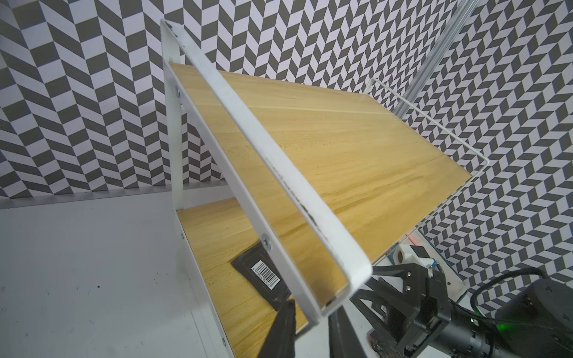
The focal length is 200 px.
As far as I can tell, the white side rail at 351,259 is 71 millimeters from the camera.
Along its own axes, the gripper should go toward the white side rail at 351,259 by 19 millimeters to the right and 35 millimeters up.
